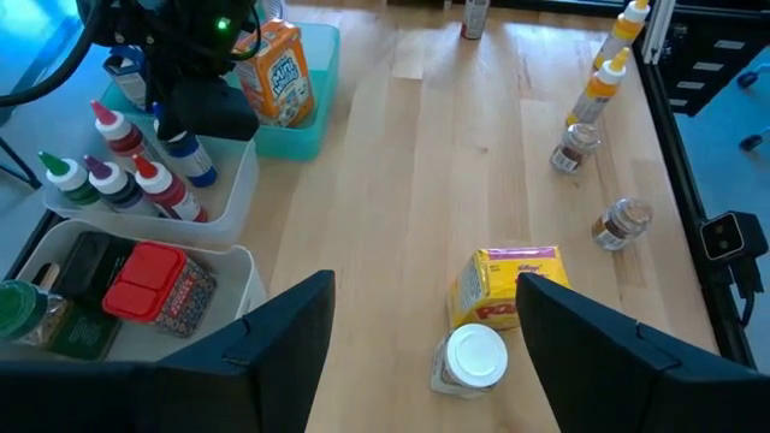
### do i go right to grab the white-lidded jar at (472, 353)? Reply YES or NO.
YES

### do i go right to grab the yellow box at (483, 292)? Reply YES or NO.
YES

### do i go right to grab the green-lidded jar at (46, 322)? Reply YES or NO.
NO

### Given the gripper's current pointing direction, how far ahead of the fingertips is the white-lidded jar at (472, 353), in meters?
Along where the gripper points, the separation between its tips and the white-lidded jar at (472, 353) is 0.138 m.

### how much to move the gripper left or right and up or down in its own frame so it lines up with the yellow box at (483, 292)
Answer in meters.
To center the yellow box at (483, 292) on the tool axis, the gripper moves 0.061 m to the right and 0.097 m down.

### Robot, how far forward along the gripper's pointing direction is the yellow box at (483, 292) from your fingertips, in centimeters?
The yellow box at (483, 292) lies ahead of the gripper tips, along the gripper axis, by 16.2 cm.

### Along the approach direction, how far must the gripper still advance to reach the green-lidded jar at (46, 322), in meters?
Looking down the gripper's axis, the fingertips are behind the green-lidded jar at (46, 322) by 0.158 m.

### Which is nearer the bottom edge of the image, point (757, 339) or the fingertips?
Point (757, 339) is nearer the bottom of the image than the fingertips.

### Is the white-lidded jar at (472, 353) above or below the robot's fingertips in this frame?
In the frame, the white-lidded jar at (472, 353) is below the robot's fingertips.

